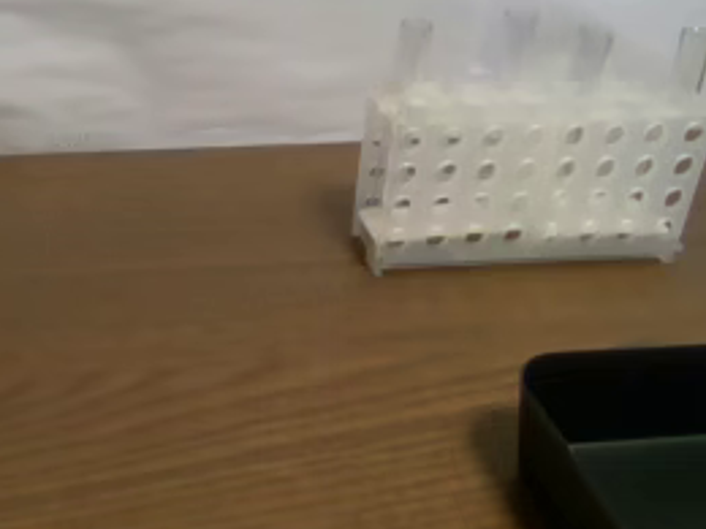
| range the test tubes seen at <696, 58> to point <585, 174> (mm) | 263 |
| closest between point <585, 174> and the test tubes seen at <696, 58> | point <585, 174> |
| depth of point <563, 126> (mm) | 479 |
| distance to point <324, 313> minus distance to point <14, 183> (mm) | -93 |
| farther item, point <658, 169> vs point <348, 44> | point <348, 44> |
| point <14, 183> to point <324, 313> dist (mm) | 240 |
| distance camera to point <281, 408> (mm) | 392 |
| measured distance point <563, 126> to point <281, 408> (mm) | 210 |
